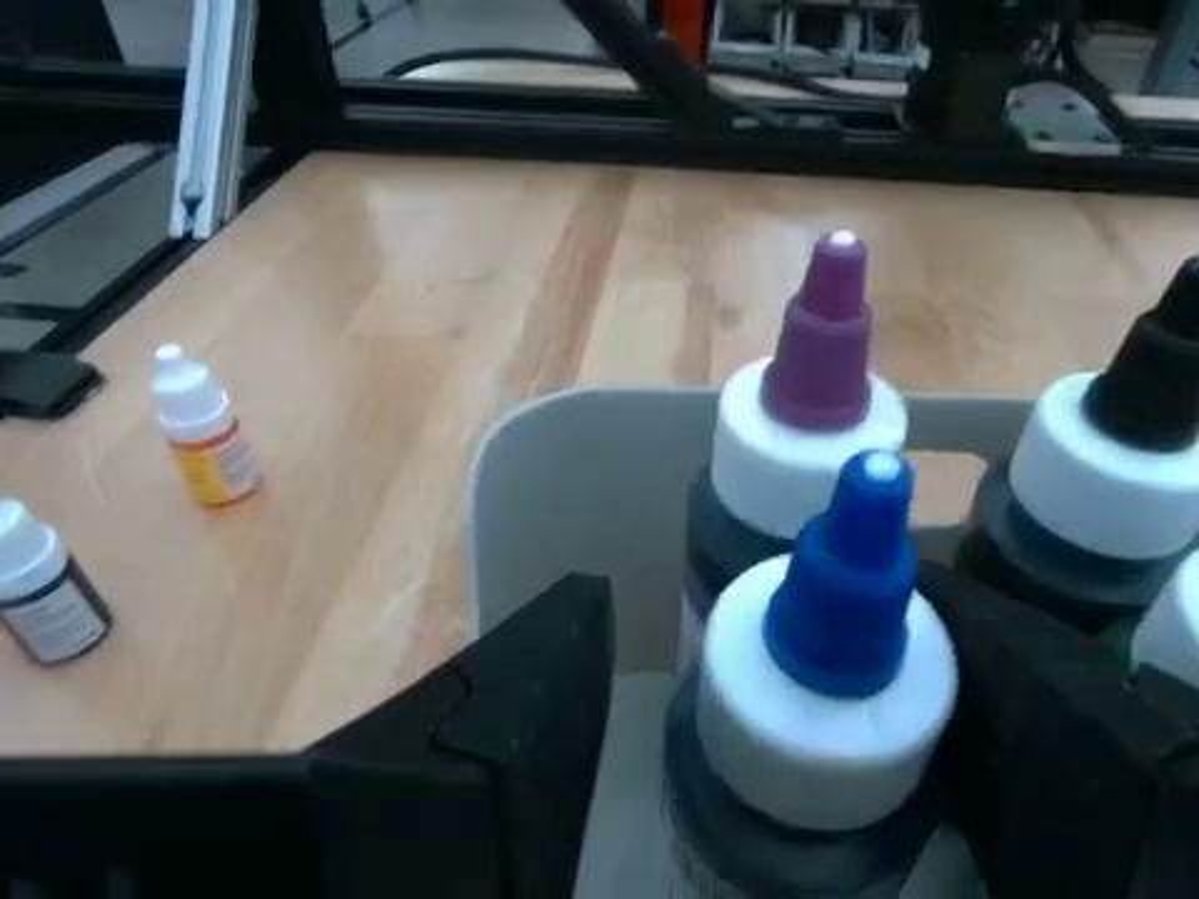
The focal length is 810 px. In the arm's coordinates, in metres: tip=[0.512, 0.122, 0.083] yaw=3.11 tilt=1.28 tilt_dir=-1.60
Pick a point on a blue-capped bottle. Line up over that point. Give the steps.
Blue-capped bottle: pixel (815, 700)
Spot straight below the gripper: (736, 887)
Offset right in the picture ≈ 0.003 m
Offset up in the picture ≈ -0.026 m (measured parallel to the ground, though from here the point appears above the landing spot)
Picture right, in the arm's axes = (cos(yaw), sin(yaw)) = (cos(3.11), sin(3.11)) = (-1.000, 0.032)
Picture up, in the arm's axes = (-sin(yaw), cos(yaw)) = (-0.032, -1.000)
Move = offset right × picture right + offset up × picture up = 0.003 × (-1.000, 0.032) + (-0.026) × (-0.032, -1.000) = (-0.002, 0.026) m
Goal = tip + move = (0.512, 0.122) + (-0.002, 0.026) = (0.510, 0.148) m
Distance to move = √((-0.002)² + 0.026²) = 0.026 m
Already lined up (within 0.02 m)? 0.026 ≥ 0.02, so no
